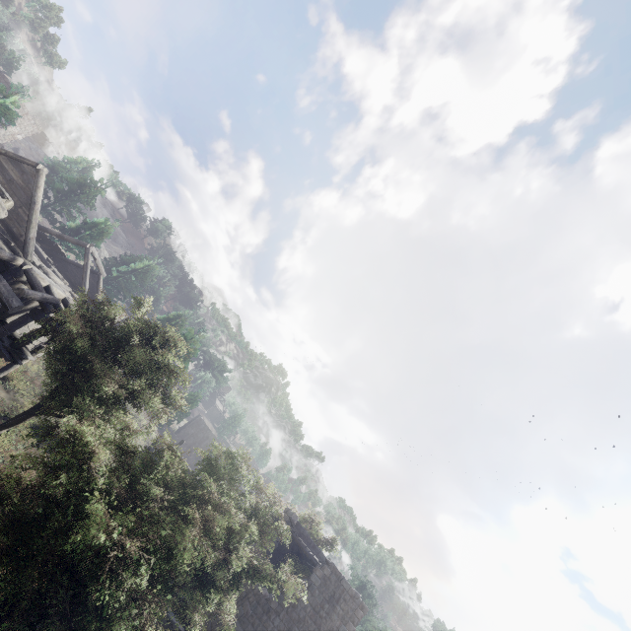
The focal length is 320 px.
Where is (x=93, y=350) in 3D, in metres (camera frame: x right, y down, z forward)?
(-10.17, 1.60, 14.44)

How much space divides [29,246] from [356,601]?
27.9 meters

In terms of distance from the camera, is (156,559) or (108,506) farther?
(108,506)

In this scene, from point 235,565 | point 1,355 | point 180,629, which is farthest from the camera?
point 180,629

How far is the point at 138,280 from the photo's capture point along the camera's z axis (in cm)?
4875

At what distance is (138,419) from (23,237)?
29.0 meters

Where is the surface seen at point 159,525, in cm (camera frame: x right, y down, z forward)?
(-399, 537, 805)

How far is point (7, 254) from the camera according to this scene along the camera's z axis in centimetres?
1434

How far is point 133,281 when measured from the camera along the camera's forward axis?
4394 centimetres

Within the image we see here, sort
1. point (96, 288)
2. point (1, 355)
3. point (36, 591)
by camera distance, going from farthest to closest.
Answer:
point (96, 288)
point (1, 355)
point (36, 591)

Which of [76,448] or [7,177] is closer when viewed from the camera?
[76,448]

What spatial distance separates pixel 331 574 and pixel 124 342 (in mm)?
18917

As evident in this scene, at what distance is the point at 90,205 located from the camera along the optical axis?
1574 inches

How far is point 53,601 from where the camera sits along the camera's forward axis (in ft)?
23.9

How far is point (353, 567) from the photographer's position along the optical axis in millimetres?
43625

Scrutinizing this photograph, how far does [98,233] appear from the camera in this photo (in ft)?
111

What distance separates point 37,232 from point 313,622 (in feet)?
109

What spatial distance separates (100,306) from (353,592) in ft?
75.8

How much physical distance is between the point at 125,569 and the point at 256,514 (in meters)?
9.03

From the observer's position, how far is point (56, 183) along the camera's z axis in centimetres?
3688

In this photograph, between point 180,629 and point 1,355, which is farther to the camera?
point 180,629

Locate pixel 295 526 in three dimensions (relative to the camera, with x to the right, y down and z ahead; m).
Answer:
(-1.61, 16.80, 25.06)

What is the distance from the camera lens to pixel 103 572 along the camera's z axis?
21.7ft
